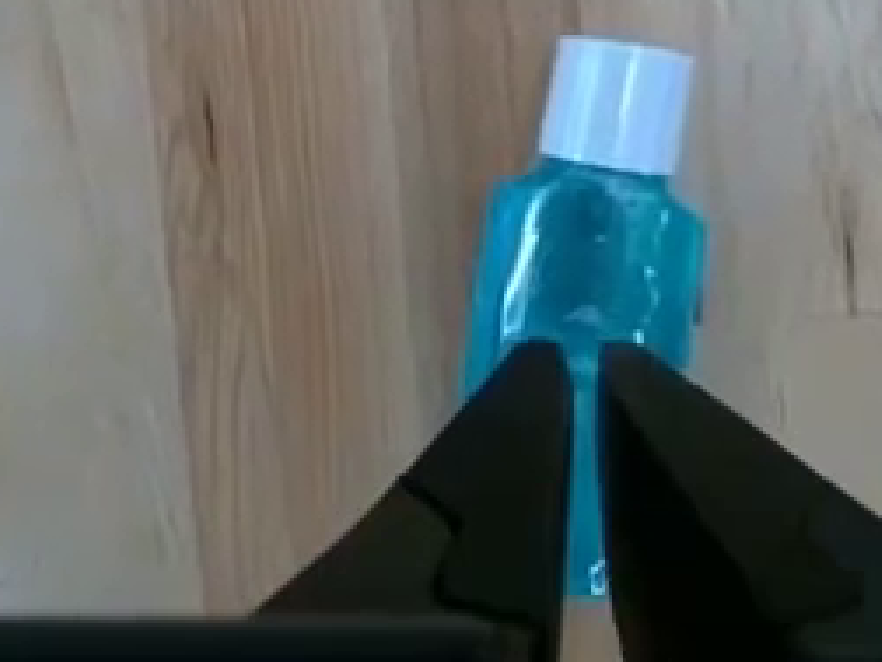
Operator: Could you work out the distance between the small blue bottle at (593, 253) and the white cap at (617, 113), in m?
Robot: ~0.022 m.
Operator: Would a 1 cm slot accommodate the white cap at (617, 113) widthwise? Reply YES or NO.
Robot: NO.
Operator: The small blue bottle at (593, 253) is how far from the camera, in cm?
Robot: ~17.9 cm.
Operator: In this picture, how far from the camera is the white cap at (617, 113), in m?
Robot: ~0.176 m.
